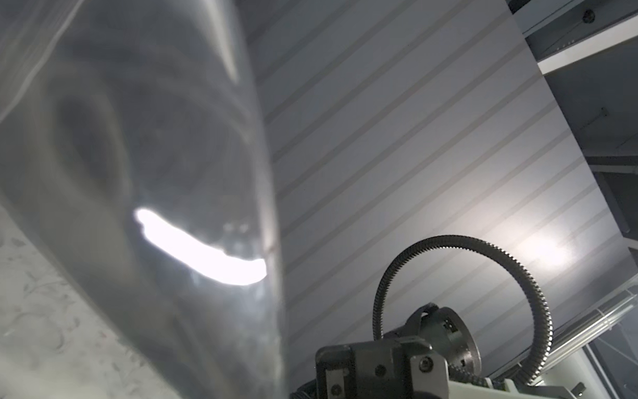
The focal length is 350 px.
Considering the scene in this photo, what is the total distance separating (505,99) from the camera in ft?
2.087

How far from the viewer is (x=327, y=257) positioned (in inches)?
26.46

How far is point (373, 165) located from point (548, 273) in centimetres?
40.8

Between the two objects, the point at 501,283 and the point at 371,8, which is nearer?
the point at 371,8

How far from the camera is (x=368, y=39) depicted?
0.636 m

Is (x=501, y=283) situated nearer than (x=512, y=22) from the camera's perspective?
No

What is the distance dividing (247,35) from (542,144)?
563 mm

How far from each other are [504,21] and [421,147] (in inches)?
9.47

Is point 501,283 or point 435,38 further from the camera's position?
point 501,283

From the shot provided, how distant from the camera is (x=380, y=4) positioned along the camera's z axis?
631 mm

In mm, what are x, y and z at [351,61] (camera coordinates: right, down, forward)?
(60, -222, 640)

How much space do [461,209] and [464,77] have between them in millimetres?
221

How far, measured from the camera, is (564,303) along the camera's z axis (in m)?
0.669

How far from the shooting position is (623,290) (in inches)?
25.97

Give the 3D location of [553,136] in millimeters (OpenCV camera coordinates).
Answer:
(437, -107, 639)

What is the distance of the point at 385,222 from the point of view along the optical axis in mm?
663

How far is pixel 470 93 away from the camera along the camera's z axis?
2.090 feet

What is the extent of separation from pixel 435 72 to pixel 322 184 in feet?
0.895

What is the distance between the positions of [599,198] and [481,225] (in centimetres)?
23.4

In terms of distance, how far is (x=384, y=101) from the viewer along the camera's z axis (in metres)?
0.644

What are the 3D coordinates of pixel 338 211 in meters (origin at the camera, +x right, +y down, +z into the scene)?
(0.040, 0.024, 0.664)
